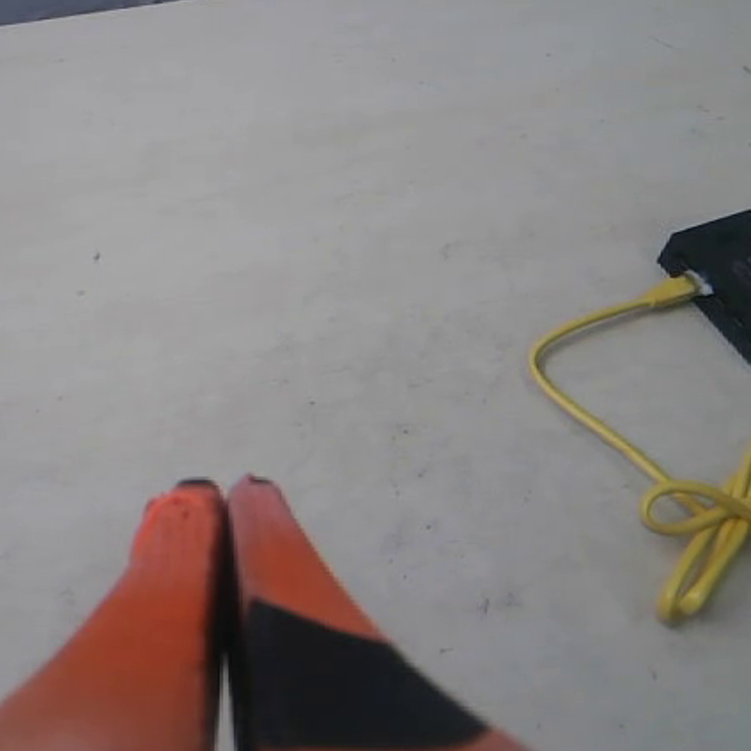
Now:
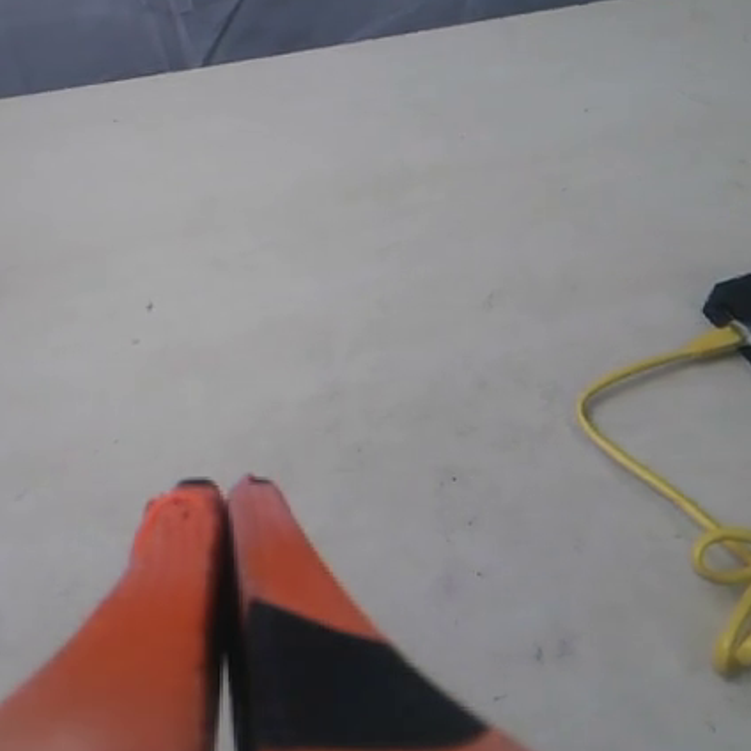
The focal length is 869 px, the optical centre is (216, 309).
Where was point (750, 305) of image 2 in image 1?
[707, 255]
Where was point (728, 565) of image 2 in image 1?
[676, 517]
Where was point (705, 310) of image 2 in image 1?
[661, 260]
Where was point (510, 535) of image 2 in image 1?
[461, 488]
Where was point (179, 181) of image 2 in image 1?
[129, 124]
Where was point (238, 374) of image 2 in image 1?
[188, 326]
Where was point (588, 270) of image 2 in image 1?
[545, 218]
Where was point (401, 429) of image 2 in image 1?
[353, 382]
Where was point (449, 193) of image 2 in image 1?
[406, 139]
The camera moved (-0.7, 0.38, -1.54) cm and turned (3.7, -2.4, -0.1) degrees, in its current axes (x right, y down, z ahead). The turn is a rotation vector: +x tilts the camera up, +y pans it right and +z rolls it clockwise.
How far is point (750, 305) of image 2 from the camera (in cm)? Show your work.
Same point in image 1: (707, 255)
Lens distortion: small
Corrected for the turn = (707, 255) rotated by (-3.7, 2.4, 0.1) degrees = (755, 311)
Parallax in y = 311 − 305 = 6 px, too small to triangulate
Depth by eye ≈ 46.9 cm
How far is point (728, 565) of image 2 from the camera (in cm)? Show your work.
Same point in image 1: (676, 517)
Lens distortion: small
Corrected for the turn = (676, 517) rotated by (-3.7, 2.4, 0.1) degrees = (732, 584)
Parallax in y = 584 − 565 = 19 px
Pixels from centre = 584 − 309 = 275 px
Depth = (focal length × move down − pixels from centre × move ahead) / parallax = (869 × 0.38 − 275 × (-1.54)) / 19 = (330.22 − (-423.5)) / 19 = 753.72 / 19 = 39.7 cm
